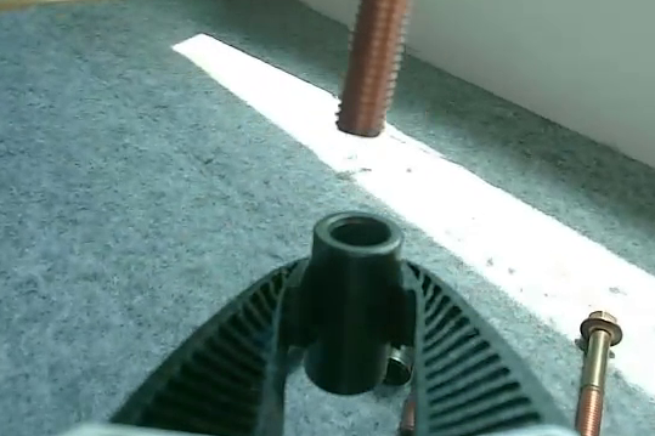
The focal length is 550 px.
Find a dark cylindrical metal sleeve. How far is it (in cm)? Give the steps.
Location: (351, 278)
Edge pixels: (334, 393), (361, 214)
Size in pixels = √((361 - 334)² + (393 - 214)²) = 181 px
Physical size ≈ 3.7 cm
Distance from the camera = focal length · physical size / size in pixels = 550 · 3.7 / 181 = 11.2 cm
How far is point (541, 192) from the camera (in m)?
0.404
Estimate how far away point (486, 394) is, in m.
0.084
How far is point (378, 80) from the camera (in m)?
0.087
